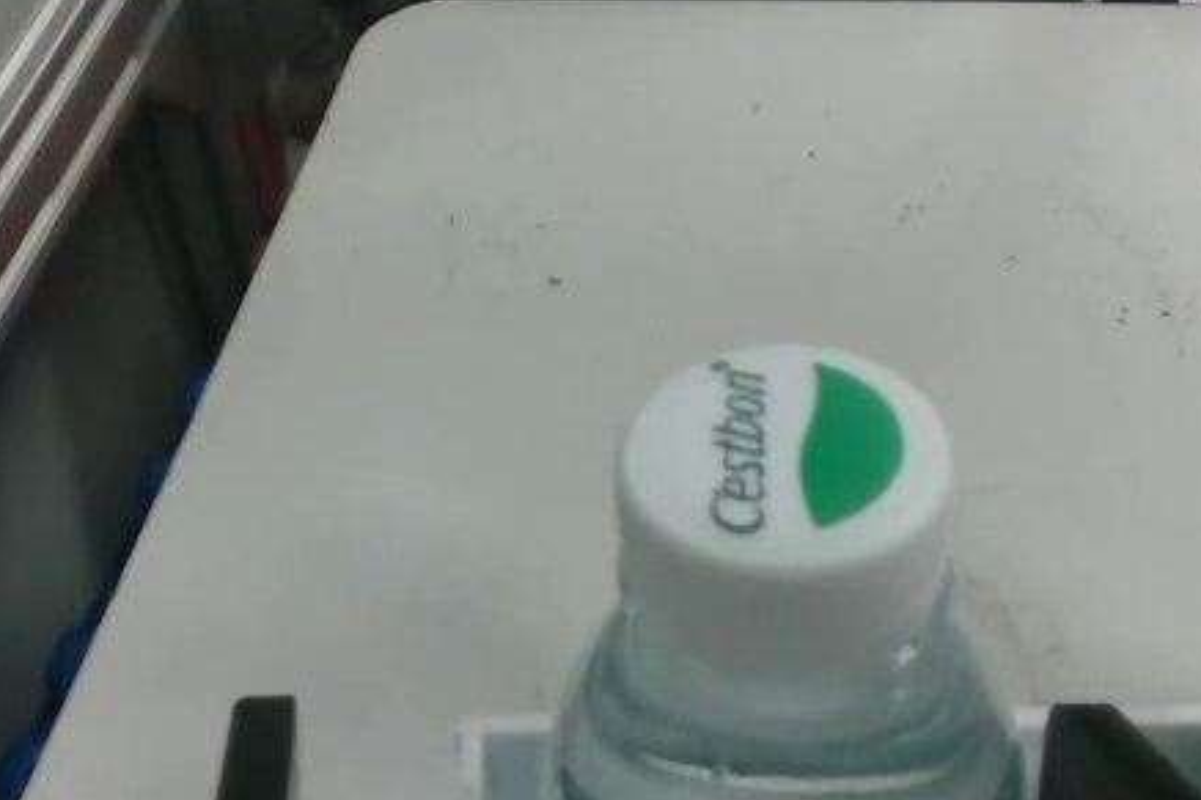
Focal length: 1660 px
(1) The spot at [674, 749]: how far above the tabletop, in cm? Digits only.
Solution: 14.1
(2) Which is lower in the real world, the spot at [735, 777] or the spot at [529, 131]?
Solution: spot at [529, 131]
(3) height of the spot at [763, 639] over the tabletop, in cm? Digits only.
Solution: 16.3
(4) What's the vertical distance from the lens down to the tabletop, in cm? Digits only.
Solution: 31.3
